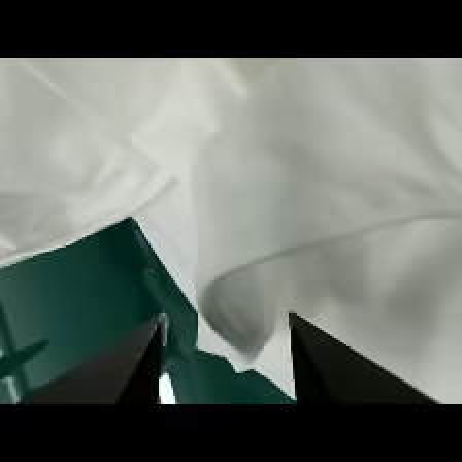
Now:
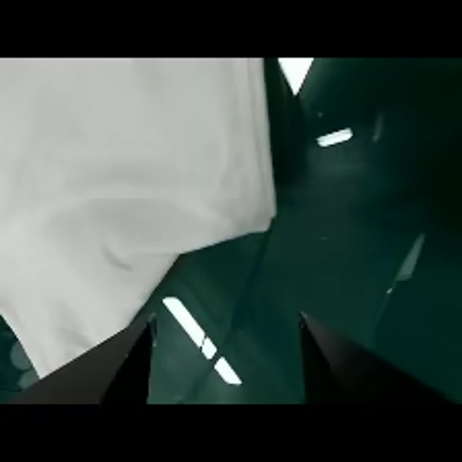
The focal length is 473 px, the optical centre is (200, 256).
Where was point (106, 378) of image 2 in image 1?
on the gripper
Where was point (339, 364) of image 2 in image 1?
on the gripper
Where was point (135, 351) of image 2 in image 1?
on the gripper
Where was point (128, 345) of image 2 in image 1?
on the gripper
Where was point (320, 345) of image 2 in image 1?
on the gripper
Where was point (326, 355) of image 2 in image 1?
on the gripper
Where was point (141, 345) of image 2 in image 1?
on the gripper
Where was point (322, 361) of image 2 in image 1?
on the gripper
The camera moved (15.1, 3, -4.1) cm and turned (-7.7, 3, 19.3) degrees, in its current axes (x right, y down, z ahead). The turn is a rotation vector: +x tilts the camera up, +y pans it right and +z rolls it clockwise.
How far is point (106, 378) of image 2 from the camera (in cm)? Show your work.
In image 1: it moves with the camera, so can't triangulate
Estimated depth: about 11.6 cm
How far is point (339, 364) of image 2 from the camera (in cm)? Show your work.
In image 1: it moves with the camera, so can't triangulate
Estimated depth: about 13.7 cm
